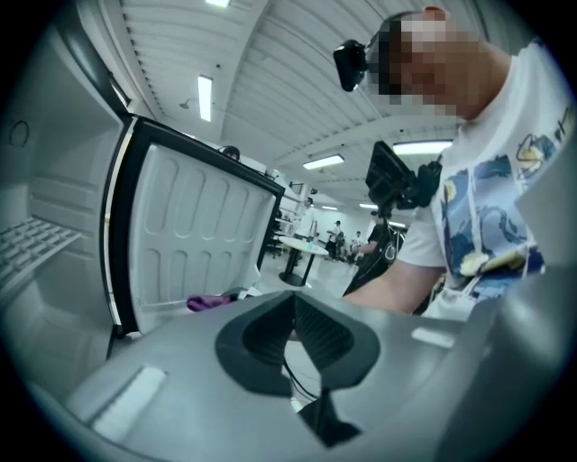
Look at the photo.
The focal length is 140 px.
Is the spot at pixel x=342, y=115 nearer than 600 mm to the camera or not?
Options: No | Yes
No

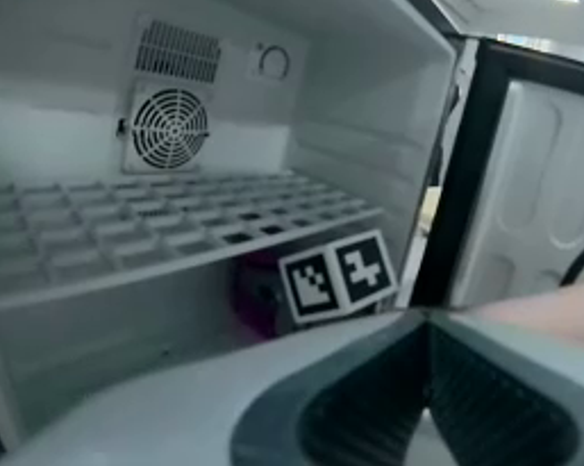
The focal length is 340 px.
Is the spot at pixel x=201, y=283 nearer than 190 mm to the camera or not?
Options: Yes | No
No

